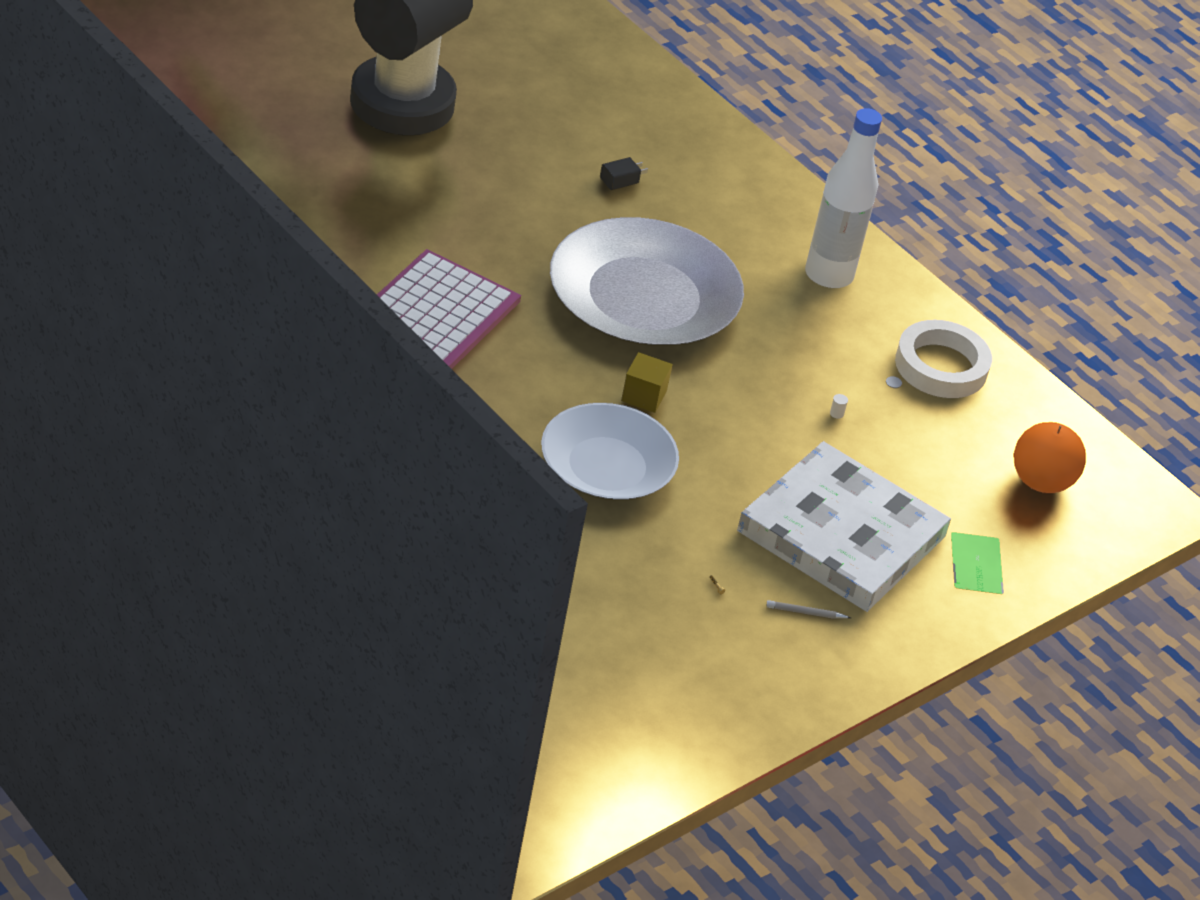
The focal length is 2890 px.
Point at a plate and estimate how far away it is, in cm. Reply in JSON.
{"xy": [647, 280], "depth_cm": 337.6}
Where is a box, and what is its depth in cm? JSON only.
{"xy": [844, 525], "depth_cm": 308.3}
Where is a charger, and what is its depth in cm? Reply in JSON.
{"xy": [621, 173], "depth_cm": 348.9}
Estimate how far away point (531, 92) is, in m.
3.62
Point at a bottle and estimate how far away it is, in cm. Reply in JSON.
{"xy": [846, 207], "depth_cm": 334.0}
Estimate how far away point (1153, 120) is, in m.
4.99
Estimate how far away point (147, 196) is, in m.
2.68
